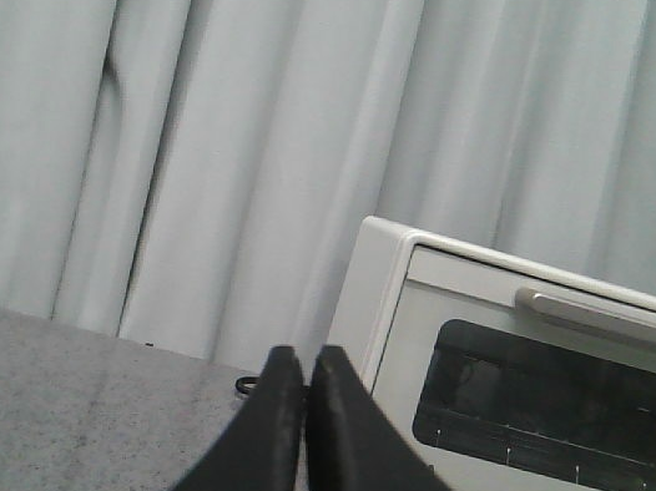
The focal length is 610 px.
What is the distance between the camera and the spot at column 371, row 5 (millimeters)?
675 mm
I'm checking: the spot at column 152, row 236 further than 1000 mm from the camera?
no
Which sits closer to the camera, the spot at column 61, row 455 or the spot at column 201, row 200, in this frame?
the spot at column 61, row 455
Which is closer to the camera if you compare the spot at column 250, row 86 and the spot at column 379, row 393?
the spot at column 379, row 393
